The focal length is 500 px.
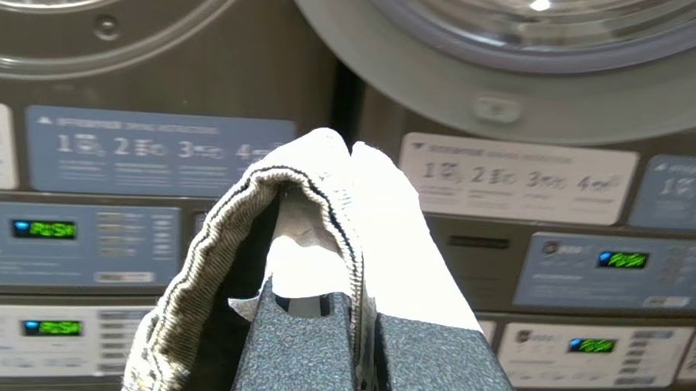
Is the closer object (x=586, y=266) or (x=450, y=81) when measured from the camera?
(x=450, y=81)

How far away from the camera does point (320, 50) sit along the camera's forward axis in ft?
1.798

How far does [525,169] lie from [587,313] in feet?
0.805

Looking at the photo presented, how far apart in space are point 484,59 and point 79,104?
0.399m

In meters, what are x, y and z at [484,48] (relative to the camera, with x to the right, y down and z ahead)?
(0.109, -0.119, 0.408)

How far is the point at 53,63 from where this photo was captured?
1.613 ft

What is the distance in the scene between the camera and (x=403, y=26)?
41.5 centimetres

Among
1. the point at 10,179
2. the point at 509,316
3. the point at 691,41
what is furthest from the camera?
the point at 509,316

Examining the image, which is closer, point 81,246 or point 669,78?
point 669,78

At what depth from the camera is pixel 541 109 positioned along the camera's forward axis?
1.370 feet

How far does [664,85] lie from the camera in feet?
1.264

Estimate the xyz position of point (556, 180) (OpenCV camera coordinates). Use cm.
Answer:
(24.7, -1.8, 62.0)

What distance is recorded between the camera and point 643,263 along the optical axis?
2.274ft

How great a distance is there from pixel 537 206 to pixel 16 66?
2.007 ft

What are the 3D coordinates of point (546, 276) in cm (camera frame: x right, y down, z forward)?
(25.4, 10.4, 67.2)

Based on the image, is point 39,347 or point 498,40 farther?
point 39,347

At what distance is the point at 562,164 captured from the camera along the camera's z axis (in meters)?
0.613

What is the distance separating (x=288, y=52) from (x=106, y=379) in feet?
1.564

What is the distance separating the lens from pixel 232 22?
504mm

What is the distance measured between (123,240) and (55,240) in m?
0.075

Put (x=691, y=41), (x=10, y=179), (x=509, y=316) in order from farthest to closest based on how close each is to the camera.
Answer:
(x=509, y=316) → (x=10, y=179) → (x=691, y=41)

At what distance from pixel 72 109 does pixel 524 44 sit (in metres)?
0.438

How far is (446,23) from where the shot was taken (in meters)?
0.410
